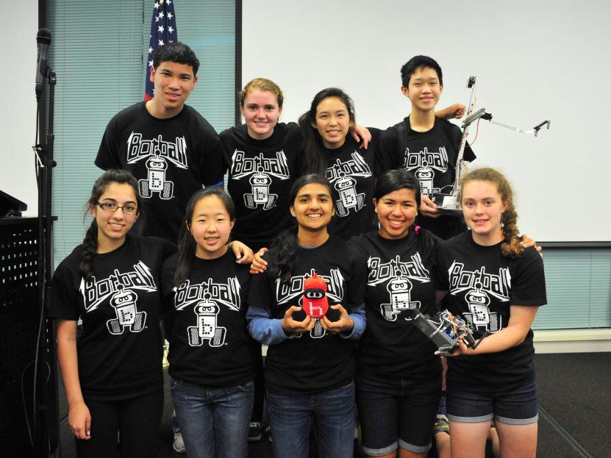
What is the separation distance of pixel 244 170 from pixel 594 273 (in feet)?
12.3

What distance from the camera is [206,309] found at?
1800 mm

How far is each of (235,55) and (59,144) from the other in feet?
6.10

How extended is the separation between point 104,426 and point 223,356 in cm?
55

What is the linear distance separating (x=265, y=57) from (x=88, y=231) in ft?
8.69

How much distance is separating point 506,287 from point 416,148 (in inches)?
37.9

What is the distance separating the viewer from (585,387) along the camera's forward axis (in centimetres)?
342

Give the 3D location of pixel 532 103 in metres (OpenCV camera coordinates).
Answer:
(2.10, -1.16, 4.06)

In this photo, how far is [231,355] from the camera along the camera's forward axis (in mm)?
1798

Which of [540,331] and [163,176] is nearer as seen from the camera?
[163,176]

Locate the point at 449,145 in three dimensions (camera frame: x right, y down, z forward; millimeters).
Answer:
(827, -481, 2512)

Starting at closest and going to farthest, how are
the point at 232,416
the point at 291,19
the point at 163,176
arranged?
the point at 232,416 < the point at 163,176 < the point at 291,19

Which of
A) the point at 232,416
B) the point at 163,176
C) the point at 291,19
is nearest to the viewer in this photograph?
the point at 232,416

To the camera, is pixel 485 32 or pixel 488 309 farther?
pixel 485 32

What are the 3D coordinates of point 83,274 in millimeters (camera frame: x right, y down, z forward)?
(-907, 186, 1767)

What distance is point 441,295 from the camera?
2111 millimetres

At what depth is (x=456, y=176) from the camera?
95.2 inches

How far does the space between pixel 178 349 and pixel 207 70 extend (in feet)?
9.91

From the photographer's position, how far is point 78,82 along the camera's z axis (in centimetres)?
407

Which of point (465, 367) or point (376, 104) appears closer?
point (465, 367)

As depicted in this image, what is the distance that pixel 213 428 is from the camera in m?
1.82

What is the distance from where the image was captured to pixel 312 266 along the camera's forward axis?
1836 millimetres

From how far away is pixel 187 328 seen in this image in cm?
180
